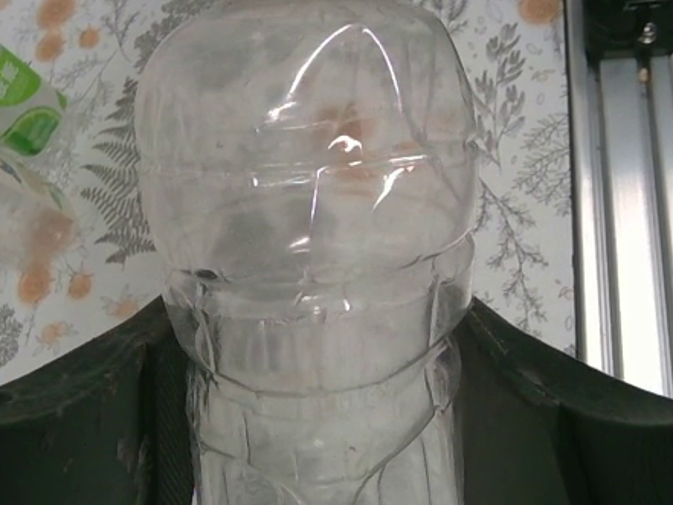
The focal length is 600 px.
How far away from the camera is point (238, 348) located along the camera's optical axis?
0.299ft

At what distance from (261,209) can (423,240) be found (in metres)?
0.024

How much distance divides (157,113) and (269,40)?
0.022 m

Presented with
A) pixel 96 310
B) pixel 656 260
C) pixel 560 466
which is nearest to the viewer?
pixel 560 466

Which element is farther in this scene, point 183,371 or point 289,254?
point 183,371

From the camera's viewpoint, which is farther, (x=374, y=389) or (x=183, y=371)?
(x=183, y=371)

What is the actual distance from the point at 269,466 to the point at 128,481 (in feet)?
0.069

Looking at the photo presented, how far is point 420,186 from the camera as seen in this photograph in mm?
88

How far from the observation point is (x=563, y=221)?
0.365 m

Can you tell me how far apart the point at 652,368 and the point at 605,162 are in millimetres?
125

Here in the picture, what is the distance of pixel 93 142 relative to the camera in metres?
0.461

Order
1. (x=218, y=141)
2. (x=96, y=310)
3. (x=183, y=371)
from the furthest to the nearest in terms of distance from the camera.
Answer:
(x=96, y=310) → (x=183, y=371) → (x=218, y=141)

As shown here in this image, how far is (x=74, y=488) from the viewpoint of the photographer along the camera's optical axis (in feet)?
0.233

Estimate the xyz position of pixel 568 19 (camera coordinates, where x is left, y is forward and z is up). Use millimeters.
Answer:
(-159, 403, 160)

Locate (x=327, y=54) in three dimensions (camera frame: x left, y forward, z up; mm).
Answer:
(1, 85, 29)

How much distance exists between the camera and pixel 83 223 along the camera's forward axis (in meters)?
0.442

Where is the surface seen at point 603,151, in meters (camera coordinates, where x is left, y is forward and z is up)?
(-0.166, 0.372, 0.063)

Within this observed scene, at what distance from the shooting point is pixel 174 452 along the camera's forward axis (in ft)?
0.368

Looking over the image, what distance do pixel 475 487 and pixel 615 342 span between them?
0.266 m

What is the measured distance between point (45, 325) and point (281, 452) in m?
0.385

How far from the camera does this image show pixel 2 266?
44.8cm

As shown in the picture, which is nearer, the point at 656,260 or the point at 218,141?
the point at 218,141

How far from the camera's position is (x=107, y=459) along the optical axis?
81mm
